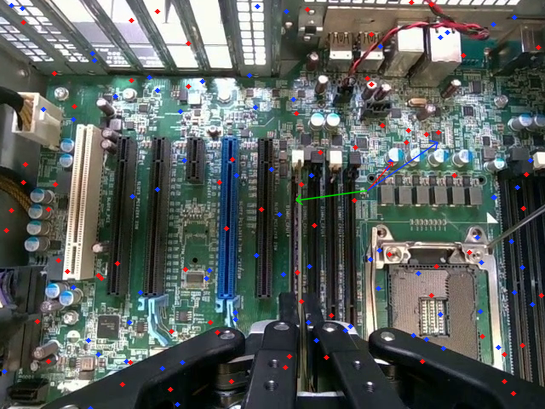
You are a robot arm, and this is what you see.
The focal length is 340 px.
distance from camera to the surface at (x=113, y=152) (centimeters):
19.6
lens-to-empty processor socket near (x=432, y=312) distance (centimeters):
18.8
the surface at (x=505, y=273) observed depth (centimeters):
19.2
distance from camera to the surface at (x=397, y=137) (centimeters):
20.2
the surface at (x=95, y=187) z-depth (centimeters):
19.2
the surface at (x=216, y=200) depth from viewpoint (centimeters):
19.7
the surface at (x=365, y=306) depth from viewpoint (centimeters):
18.8
